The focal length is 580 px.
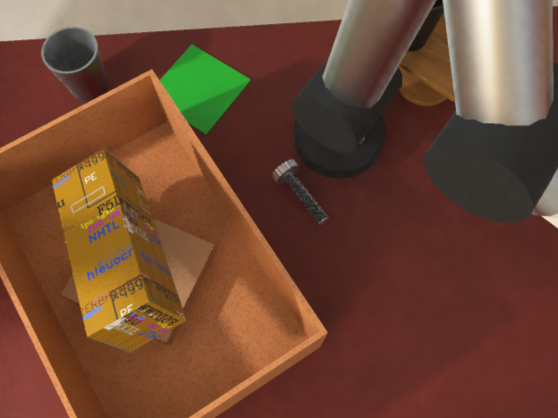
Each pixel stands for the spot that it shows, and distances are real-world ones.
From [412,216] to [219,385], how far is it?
1.081ft

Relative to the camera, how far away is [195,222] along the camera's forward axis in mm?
766

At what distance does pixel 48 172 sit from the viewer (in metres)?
0.757

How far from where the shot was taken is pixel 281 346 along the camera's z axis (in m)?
0.710

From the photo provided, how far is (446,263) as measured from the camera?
2.462ft

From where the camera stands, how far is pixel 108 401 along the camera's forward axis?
687mm

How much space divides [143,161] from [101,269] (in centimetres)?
25.6

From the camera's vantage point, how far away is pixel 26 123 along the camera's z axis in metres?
0.820

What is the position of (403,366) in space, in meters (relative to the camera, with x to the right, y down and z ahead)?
(0.151, 0.192, 0.705)

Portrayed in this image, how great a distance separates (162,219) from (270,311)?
188 millimetres

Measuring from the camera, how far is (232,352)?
0.707m

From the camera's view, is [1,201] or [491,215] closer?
[491,215]

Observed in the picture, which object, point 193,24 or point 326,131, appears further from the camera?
point 193,24

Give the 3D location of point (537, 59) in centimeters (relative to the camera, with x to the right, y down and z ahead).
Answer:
(18.1, -10.5, 40.7)

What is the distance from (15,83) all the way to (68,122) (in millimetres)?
211

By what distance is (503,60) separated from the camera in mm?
404

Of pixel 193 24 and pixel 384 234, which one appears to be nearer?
pixel 384 234
